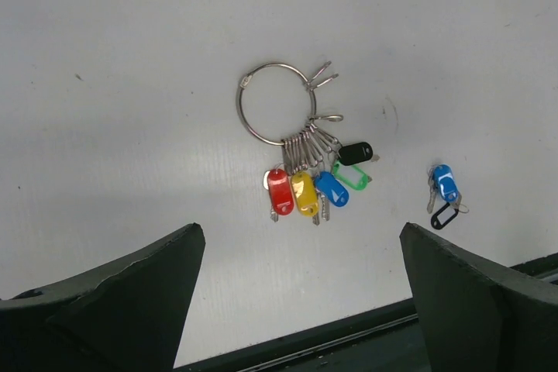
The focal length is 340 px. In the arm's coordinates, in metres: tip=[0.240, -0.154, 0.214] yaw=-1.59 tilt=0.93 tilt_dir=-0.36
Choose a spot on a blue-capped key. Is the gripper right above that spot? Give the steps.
Blue-capped key: pixel (326, 184)
Where the gripper would land: (225, 204)
Gap right in the image ≈ 0.106 m
Gap up in the image ≈ 0.020 m
Image right, in the arm's axes = (cos(yaw), sin(yaw)) = (cos(-1.59), sin(-1.59)) = (-0.019, -1.000)
Image up, in the arm's axes = (-sin(yaw), cos(yaw)) = (1.000, -0.019)
Move = gap right × image right + gap up × image up = 0.106 × (-0.019, -1.000) + 0.020 × (1.000, -0.019) = (0.018, -0.106) m
Goal = tip + move = (0.240, -0.154) + (0.018, -0.106) = (0.258, -0.260) m
Distance to move = √(0.018² + (-0.106)²) = 0.108 m
Lined up (within 0.02 m)? 0.108 ≥ 0.02, so no
